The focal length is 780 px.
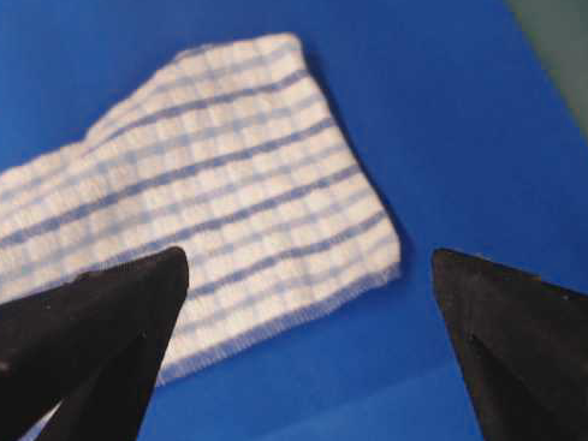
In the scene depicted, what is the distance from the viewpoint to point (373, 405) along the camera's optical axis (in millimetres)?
296

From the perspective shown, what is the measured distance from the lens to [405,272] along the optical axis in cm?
32.2

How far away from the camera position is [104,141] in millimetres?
342

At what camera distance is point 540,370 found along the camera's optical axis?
0.10 m

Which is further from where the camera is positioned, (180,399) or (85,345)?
(180,399)

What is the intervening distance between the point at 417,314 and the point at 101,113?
167 millimetres

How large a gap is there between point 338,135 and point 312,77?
36 mm

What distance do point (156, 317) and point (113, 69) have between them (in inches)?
9.96

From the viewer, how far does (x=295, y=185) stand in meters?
0.34

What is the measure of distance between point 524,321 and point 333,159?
24.3 centimetres

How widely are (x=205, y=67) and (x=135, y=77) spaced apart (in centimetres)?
3.3

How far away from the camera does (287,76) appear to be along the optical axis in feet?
1.19

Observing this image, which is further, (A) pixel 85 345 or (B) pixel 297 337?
(B) pixel 297 337

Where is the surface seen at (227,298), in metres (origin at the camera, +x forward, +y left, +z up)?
(0.311, 0.026, -0.031)

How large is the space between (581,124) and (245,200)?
160 mm

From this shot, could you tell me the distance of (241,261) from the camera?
1.044ft

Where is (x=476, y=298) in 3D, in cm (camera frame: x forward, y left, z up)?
(12.7, -3.0, -1.3)

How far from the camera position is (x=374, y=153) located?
13.74 inches

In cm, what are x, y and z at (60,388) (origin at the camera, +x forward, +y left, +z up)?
(9.7, 2.9, -2.1)

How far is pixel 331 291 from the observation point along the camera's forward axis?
315 mm
